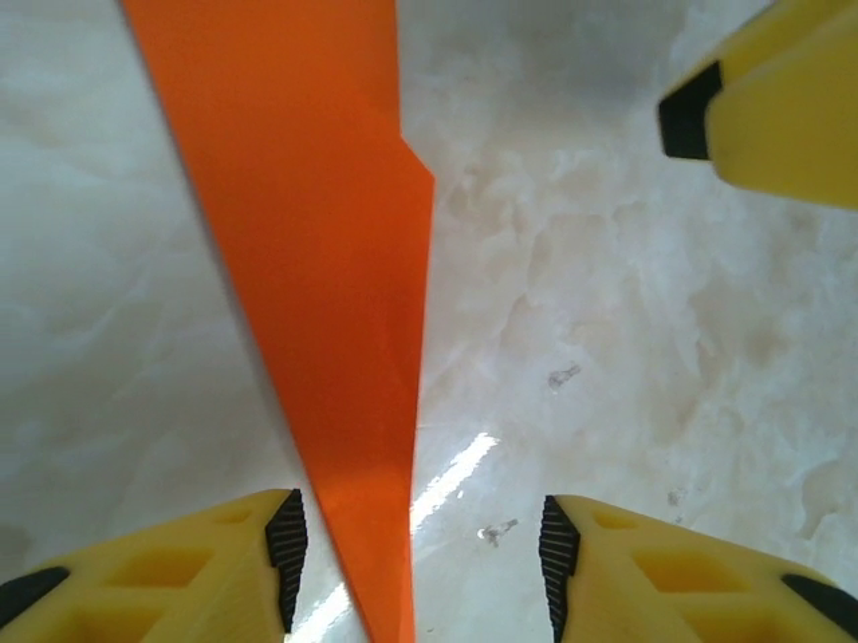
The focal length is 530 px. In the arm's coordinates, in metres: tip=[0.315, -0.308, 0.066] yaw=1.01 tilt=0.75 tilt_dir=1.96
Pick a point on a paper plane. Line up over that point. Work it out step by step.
Paper plane: at (335, 267)
Where the gripper would land: (331, 477)
Error right in the image ≈ -0.002 m
Error up in the image ≈ 0.056 m
Image right, in the arm's axes = (cos(yaw), sin(yaw)) = (cos(1.01), sin(1.01)) = (0.532, 0.847)
Image up, in the arm's axes = (-sin(yaw), cos(yaw)) = (-0.847, 0.532)
Move = error right · image right + error up · image up = -0.002 · (0.532, 0.847) + 0.056 · (-0.847, 0.532) = (-0.048, 0.028) m
Target = tip + move = (0.315, -0.308) + (-0.048, 0.028) = (0.267, -0.280) m
Distance to move = √((-0.048)² + 0.028²) = 0.056 m
Lined up before moving (within 0.02 m)? 0.056 ≥ 0.02, so no
